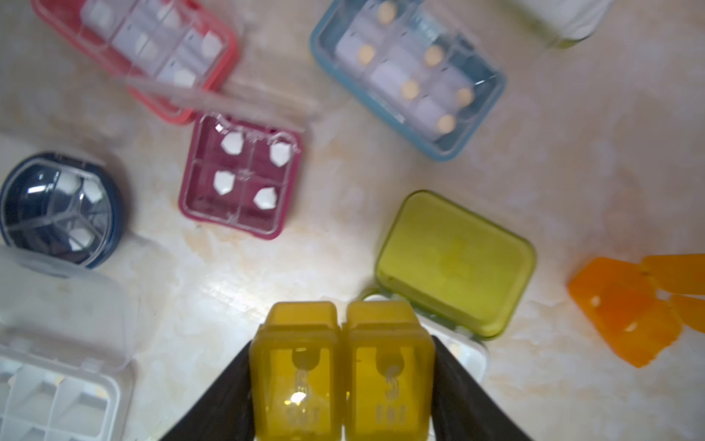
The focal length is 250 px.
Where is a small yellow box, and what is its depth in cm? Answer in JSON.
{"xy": [295, 350], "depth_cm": 7.7}
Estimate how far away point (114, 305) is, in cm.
17.3
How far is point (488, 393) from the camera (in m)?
0.183
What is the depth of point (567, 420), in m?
0.184
